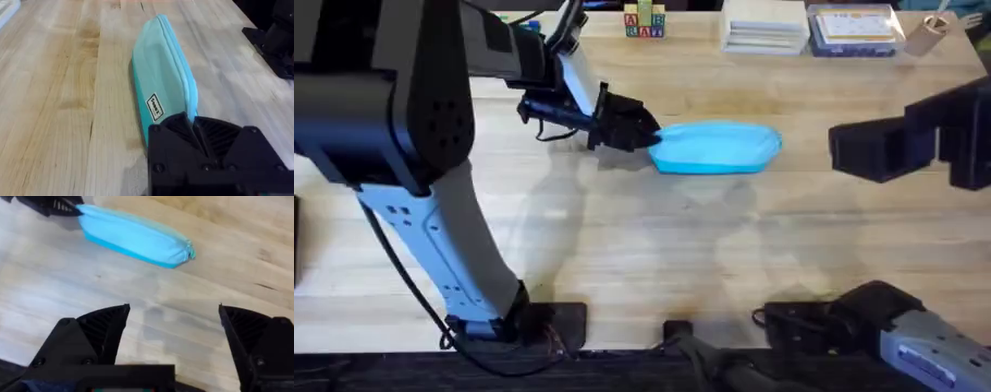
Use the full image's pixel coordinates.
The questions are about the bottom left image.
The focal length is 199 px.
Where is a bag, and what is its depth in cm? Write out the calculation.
Pixel: (134, 236)
Opposite edges: (78, 218), (195, 256)
Span in pixels = √((195 − 78)² + (256 − 218)²) = 123 px
True span ≈ 25.3 cm
Distance = focal length × true span / span in pixels = 199 × 25.3 / 123 = 40.9 cm
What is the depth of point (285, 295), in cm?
47.8
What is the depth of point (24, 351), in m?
0.43
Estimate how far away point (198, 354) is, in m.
0.46
